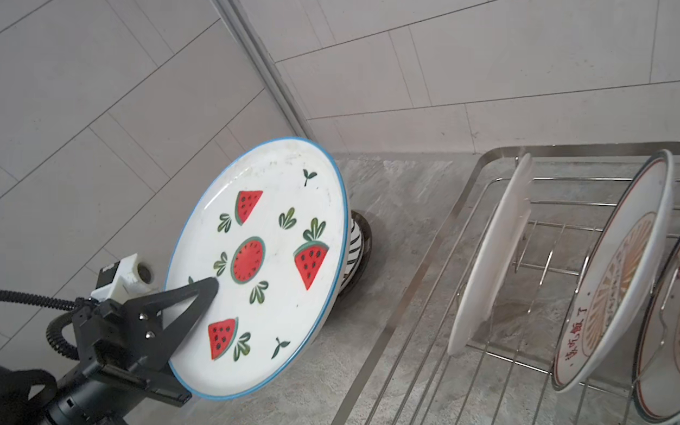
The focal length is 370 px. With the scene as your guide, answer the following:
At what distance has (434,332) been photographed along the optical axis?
16.02 inches

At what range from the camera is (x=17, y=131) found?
0.581 metres

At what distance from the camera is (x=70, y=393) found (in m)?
0.288

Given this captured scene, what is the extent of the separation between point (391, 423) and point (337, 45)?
22.76 inches

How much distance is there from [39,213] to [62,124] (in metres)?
0.130

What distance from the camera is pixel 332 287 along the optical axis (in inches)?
9.41

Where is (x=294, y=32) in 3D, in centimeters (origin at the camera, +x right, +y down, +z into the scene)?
(-7.9, -29.5, 72.6)

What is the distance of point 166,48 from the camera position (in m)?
0.709

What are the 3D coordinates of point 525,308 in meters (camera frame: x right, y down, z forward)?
(0.205, 0.100, 0.377)

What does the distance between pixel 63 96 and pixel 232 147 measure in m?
0.266

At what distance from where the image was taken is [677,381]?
0.222 m

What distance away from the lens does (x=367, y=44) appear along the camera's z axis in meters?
0.646

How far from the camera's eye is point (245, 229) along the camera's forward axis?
13.25 inches

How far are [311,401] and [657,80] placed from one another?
54.0cm

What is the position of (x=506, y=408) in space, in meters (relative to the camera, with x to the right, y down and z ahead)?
(0.159, 0.176, 0.316)

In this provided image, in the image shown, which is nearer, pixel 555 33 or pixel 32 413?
pixel 32 413

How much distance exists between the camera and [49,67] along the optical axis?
23.85 inches

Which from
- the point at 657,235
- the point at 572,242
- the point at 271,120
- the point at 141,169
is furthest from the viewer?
the point at 271,120

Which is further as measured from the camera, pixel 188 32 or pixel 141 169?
pixel 188 32

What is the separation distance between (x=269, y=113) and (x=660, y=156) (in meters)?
0.725

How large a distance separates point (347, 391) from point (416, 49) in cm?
47.8

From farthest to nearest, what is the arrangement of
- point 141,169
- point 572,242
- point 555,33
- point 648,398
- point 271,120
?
point 271,120
point 141,169
point 555,33
point 572,242
point 648,398

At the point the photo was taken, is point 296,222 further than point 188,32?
No
